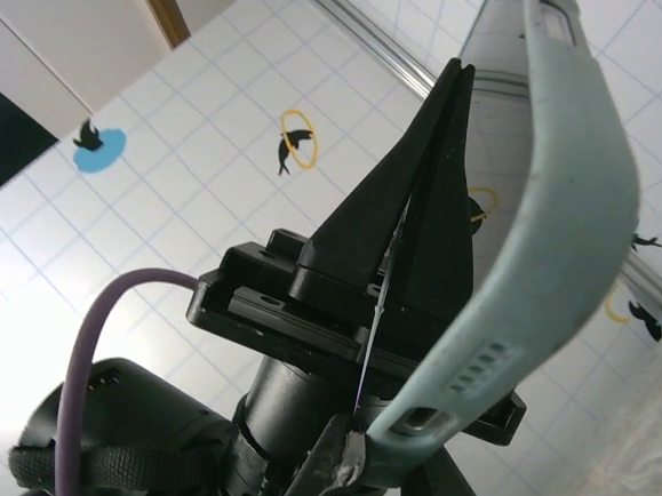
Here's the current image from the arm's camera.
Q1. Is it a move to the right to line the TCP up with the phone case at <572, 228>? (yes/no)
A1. yes

